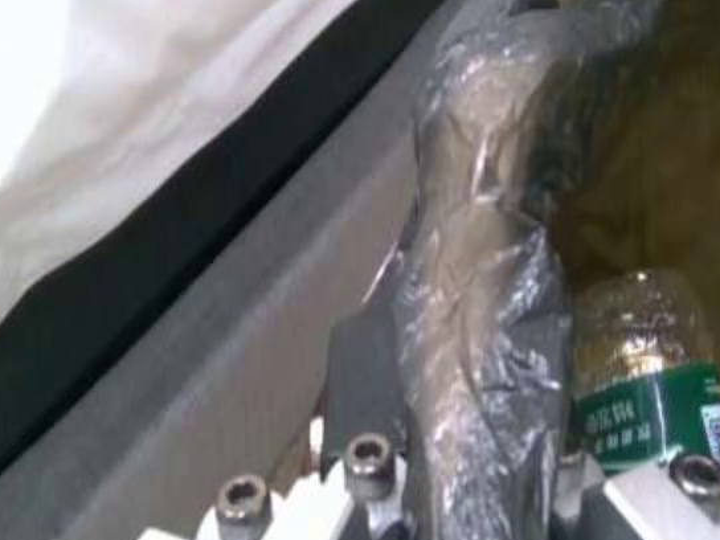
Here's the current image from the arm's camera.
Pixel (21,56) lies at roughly 22.1 cm from the camera.
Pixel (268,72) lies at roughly 35.8 cm from the camera.
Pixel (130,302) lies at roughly 41.6 cm from the camera.
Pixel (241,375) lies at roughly 46.3 cm from the camera.
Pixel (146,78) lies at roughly 26.9 cm from the camera.
